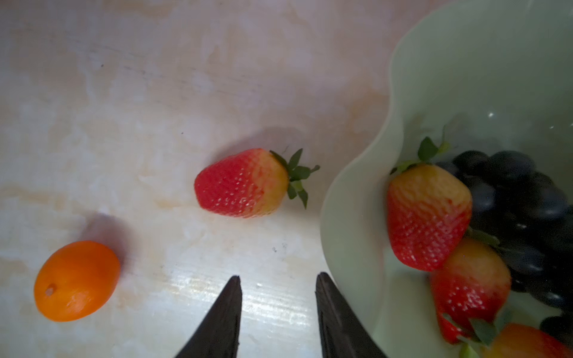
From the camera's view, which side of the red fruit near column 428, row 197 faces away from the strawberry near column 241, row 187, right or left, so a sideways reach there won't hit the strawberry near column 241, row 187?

Right

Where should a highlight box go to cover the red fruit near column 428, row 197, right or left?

Right

